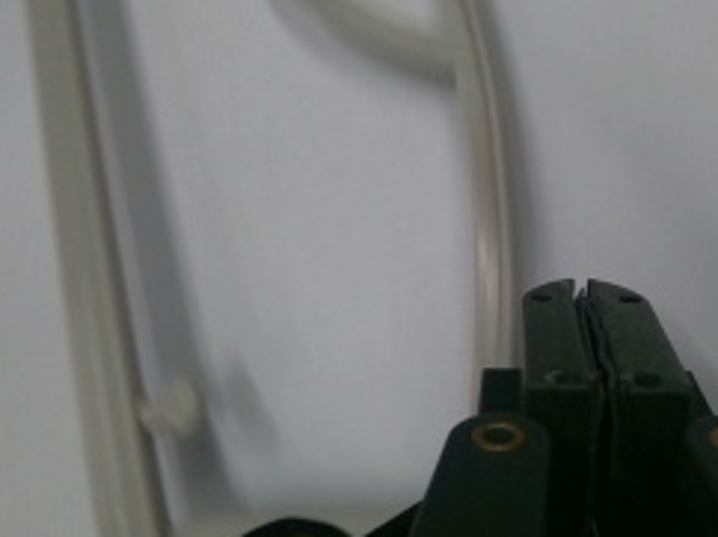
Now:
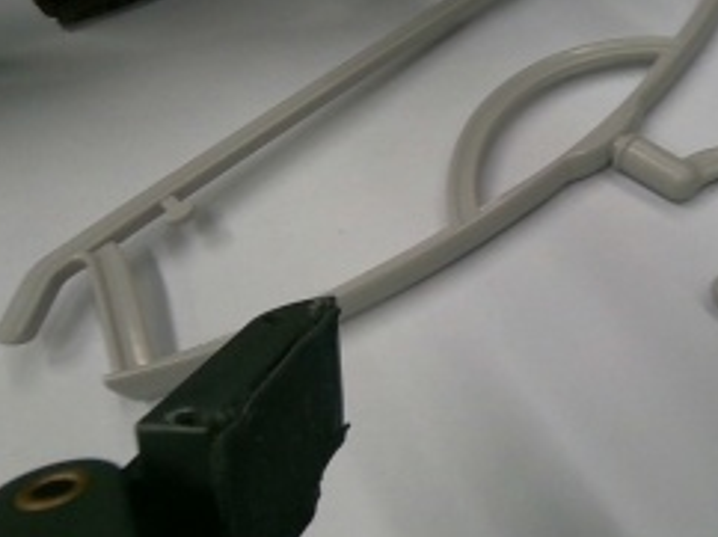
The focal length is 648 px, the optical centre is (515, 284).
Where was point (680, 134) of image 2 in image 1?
out of view
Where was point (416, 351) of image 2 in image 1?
[249, 11]
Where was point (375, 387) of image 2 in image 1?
[201, 46]
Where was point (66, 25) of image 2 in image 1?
out of view
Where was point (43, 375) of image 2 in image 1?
out of view
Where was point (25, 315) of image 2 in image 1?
out of view
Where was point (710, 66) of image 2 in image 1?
out of view
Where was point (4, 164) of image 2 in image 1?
out of view
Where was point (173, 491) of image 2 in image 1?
on the gripper
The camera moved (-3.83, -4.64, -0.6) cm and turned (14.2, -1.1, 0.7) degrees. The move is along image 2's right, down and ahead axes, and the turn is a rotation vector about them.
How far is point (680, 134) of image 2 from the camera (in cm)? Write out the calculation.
Same point in image 1: out of view, so can't triangulate
Depth ≈ 23.2 cm
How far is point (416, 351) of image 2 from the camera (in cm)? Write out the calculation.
Same point in image 1: (249, 11)
Lens distortion: small
Corrected for the turn = (249, 11) rotated by (-14.2, 1.1, -0.7) degrees = (279, 190)
Shift in y = 190 - 351 = -161 px
Pixels from centre = 190 - 284 = -94 px
Depth = (focal length × move down - pixels from centre × move ahead) / shift = (648 × (-4.64) - (-94) × (-0.6)) / (-161) = (-3006.72 - 56.4) / (-161) = -3063.12 / (-161) = 19.0 cm
